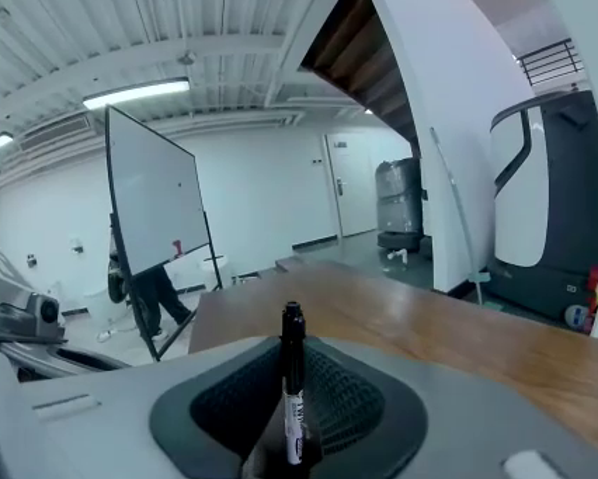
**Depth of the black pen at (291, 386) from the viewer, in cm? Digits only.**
10.3

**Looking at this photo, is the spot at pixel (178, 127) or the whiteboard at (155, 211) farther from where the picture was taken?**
spot at pixel (178, 127)

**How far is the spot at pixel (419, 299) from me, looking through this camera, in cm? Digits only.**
47.5

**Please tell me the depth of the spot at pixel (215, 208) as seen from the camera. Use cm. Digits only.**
320.9

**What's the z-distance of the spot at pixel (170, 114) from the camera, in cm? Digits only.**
269.4

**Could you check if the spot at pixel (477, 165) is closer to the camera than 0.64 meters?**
no

